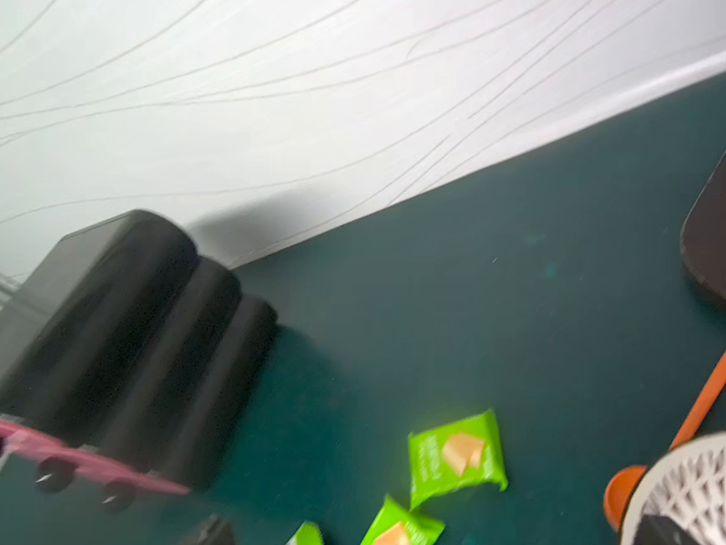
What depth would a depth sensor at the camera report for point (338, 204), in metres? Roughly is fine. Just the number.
0.63
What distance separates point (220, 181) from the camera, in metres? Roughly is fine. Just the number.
0.64
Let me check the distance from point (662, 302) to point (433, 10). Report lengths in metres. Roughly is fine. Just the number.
0.35
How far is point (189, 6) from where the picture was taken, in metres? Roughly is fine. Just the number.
0.49
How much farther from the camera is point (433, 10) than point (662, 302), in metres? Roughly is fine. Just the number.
0.15
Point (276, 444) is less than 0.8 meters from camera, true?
Yes
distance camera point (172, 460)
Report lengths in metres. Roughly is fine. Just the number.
0.43
